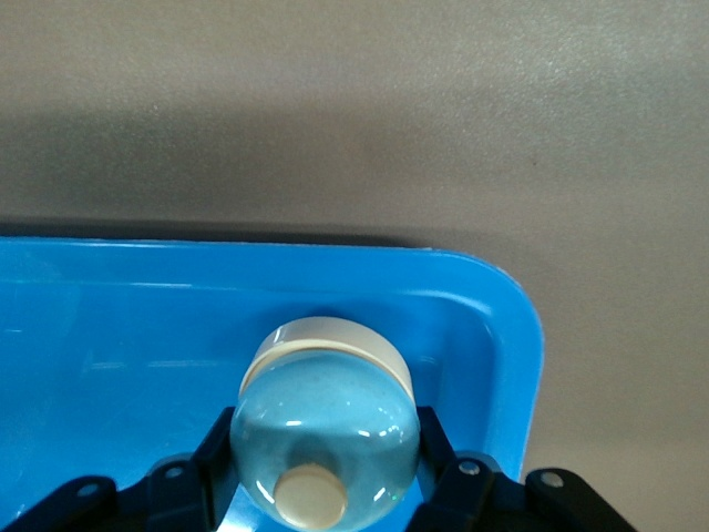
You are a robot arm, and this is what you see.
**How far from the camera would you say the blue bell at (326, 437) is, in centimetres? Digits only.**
11.2

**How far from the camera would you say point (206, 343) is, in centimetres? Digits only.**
16.3

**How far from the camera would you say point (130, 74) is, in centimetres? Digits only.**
13.4

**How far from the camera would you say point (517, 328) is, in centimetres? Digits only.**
12.7

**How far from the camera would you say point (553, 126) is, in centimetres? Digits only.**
13.8

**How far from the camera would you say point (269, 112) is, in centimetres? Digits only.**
13.8

